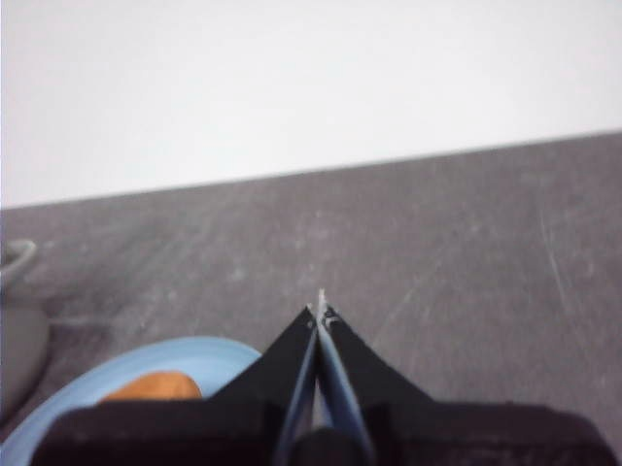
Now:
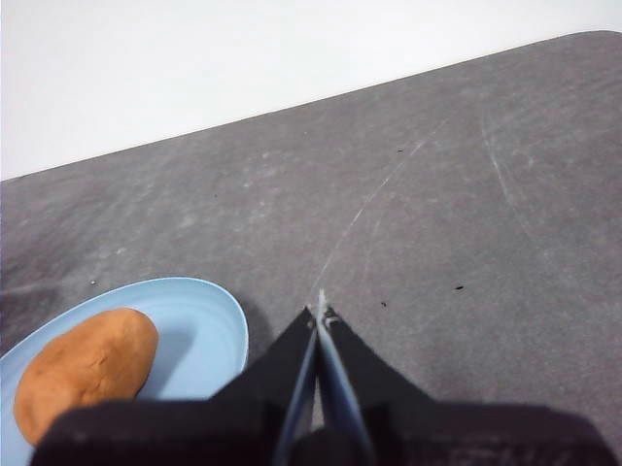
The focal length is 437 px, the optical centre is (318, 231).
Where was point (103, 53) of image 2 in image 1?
[180, 98]
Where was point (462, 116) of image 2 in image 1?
[520, 203]
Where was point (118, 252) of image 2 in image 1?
[169, 297]
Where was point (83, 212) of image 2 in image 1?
[140, 246]
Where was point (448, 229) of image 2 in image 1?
[500, 332]
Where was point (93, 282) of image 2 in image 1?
[143, 326]
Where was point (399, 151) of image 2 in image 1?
[454, 233]
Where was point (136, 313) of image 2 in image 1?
[186, 379]
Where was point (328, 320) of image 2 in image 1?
on the gripper
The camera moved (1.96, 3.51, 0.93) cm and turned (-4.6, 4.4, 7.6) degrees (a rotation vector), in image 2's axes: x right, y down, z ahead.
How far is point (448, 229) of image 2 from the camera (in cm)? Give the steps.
Match in image 1: (500, 332)
Lens distortion: small
With the camera's turn undone = (500, 332) rotated by (4.6, -4.4, -7.6) degrees = (469, 272)
Disparity in y = 272 - 229 = 43 px
Pixels from centre = 272 - 231 = 41 px
Depth = (focal length * move down - pixels from centre * move ahead) / disparity = (437 * 3.51 - 41 * 0.93) / 43 = (1533.87 - 38.13) / 43 = 1495.74 / 43 = 34.8 cm
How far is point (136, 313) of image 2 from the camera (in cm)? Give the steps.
Match in image 1: (186, 379)
Lens distortion: small
With the camera's turn undone = (186, 379) rotated by (4.6, -4.4, -7.6) degrees = (171, 362)
Disparity in y = 362 - 313 = 49 px
Pixels from centre = 362 - 231 = 131 px
Depth = (focal length * move down - pixels from centre * move ahead) / disparity = (437 * 3.51 - 131 * 0.93) / 49 = (1533.87 - 121.83) / 49 = 1412.04 / 49 = 28.8 cm
